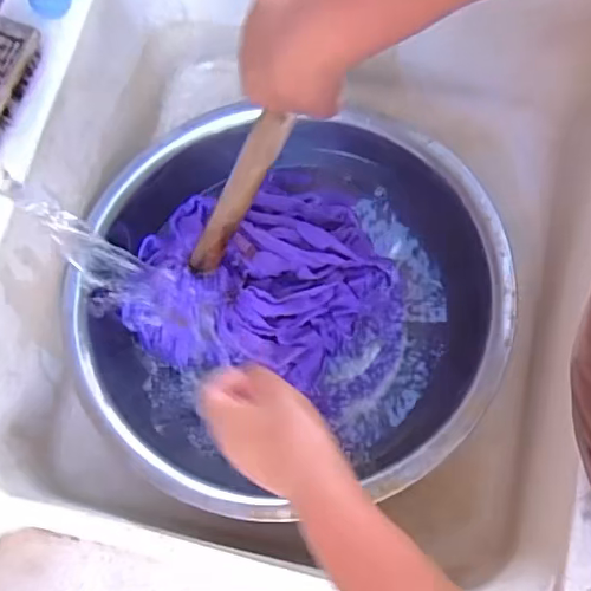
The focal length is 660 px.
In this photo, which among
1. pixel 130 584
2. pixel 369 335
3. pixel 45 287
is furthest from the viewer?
pixel 369 335

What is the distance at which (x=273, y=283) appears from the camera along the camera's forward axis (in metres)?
0.641

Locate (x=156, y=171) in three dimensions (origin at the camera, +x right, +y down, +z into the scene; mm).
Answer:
(-140, -124, 676)

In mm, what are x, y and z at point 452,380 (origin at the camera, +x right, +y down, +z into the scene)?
(162, 88, 673)

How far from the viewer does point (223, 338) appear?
635 millimetres

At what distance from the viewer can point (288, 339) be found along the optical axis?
0.650 m

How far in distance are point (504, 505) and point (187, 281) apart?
0.379 meters

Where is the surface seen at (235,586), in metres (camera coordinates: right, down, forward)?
(-0.049, 0.238, 0.525)

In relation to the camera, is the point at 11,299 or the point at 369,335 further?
the point at 369,335

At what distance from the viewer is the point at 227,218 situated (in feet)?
1.923

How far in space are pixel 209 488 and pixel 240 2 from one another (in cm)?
50.3

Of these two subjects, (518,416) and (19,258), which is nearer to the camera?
(19,258)

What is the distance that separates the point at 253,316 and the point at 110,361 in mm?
161

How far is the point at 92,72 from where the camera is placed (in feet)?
2.104

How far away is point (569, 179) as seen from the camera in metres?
0.708

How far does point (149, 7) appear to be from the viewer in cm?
69.1

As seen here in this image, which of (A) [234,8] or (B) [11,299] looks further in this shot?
(A) [234,8]

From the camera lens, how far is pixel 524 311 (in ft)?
2.333

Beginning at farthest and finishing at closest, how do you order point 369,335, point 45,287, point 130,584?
1. point 369,335
2. point 45,287
3. point 130,584

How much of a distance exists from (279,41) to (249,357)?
0.319 metres

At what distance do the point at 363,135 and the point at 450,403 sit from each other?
29.0 cm

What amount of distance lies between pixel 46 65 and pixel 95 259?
0.649 ft

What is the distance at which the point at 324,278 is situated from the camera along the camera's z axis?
25.59 inches
